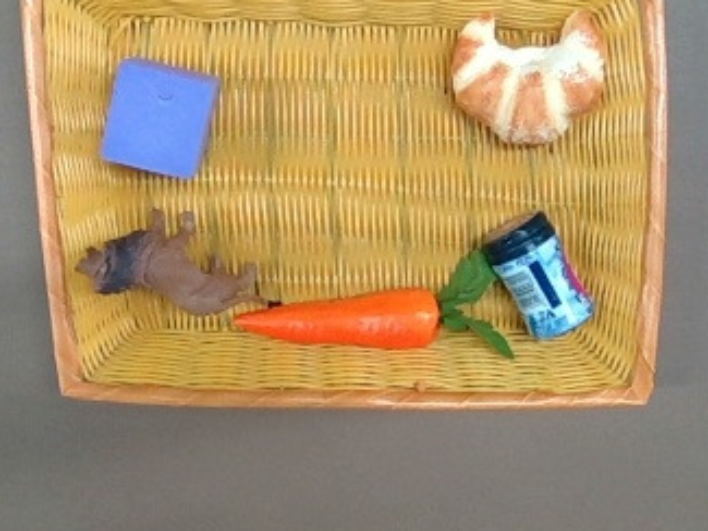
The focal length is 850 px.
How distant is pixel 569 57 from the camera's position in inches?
21.12

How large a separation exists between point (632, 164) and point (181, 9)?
312mm

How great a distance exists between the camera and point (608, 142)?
566 mm

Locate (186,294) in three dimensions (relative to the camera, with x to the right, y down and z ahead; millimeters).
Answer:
(-111, 20, 560)

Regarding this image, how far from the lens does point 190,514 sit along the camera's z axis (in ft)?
2.05

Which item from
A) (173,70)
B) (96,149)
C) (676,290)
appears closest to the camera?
(173,70)

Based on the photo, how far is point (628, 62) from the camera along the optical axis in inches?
21.18

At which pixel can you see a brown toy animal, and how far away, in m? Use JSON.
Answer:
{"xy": [164, 273], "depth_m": 0.554}

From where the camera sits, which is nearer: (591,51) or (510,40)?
(591,51)

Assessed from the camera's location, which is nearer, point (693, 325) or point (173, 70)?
point (173, 70)

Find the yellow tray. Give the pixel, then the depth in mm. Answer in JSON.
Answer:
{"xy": [49, 188], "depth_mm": 526}

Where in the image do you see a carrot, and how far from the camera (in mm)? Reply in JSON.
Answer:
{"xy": [345, 323], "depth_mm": 583}

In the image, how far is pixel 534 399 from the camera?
56.1 cm

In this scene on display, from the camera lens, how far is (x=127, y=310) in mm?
591

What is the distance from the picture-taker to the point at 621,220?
56.7 centimetres

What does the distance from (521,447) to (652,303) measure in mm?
148

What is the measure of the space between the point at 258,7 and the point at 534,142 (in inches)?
7.97

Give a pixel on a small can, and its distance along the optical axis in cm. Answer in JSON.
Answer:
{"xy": [541, 277], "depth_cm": 55.8}

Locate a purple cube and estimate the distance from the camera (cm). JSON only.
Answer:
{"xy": [162, 114], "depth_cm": 52.3}

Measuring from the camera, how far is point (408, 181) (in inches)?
23.40

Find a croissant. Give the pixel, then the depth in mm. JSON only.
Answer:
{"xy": [528, 77], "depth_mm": 539}

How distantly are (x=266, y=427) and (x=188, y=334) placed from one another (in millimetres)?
90

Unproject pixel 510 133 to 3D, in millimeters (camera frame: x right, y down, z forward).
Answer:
(103, -86, 553)
